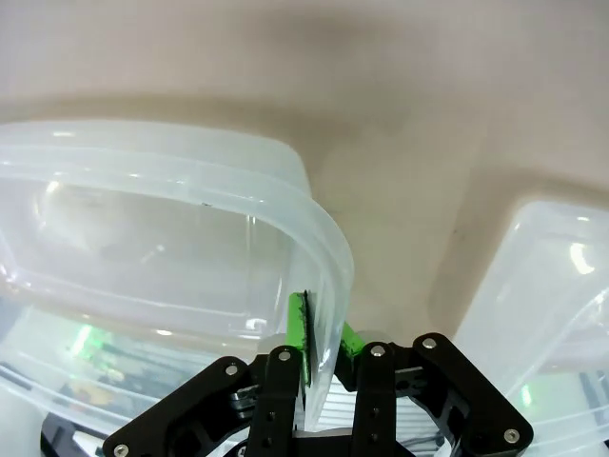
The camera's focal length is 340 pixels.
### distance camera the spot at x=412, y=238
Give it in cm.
20.1 cm.

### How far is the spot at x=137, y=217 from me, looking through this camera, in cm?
It's about 19.8 cm away.

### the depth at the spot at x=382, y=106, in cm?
Somewhere near 16.0 cm.

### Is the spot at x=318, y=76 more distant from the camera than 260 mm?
Nope.

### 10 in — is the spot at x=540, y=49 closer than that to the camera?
Yep.

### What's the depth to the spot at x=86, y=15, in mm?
Estimated at 135 mm.

